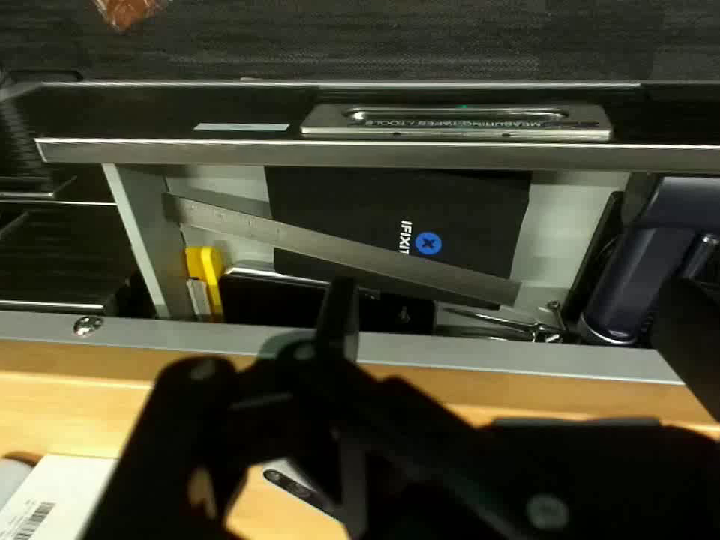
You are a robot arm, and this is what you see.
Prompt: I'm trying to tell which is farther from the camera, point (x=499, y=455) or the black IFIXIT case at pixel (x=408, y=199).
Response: the black IFIXIT case at pixel (x=408, y=199)

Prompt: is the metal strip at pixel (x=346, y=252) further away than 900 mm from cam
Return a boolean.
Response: false

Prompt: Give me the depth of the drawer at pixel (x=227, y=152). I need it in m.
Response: about 0.389 m

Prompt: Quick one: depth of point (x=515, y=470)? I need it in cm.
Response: about 7.1 cm

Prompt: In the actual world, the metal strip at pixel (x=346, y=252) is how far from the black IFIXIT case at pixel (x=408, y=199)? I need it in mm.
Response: about 78 mm

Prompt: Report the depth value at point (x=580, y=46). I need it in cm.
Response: about 102.5 cm

